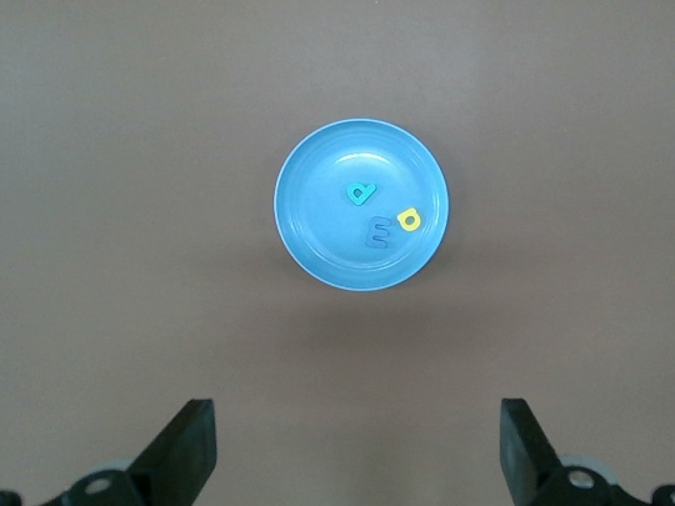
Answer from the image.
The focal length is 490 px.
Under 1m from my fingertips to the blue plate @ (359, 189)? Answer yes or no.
yes
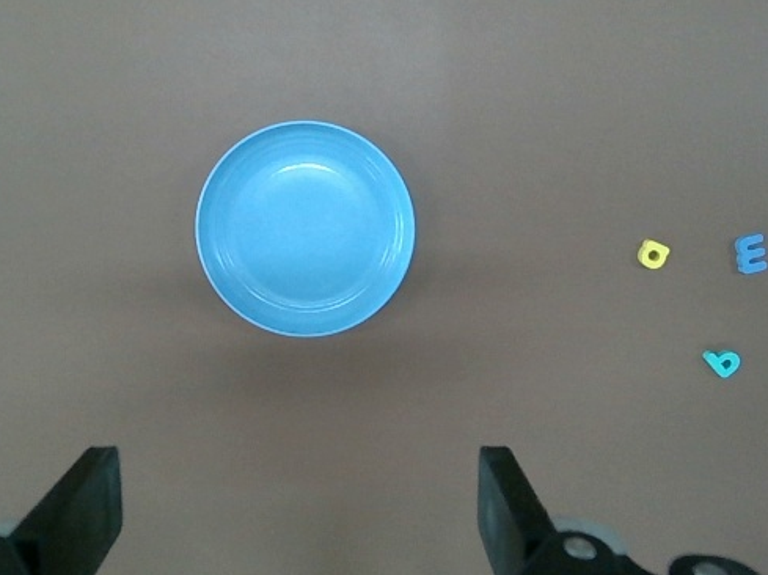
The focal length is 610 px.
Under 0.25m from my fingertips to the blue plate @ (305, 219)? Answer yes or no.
no
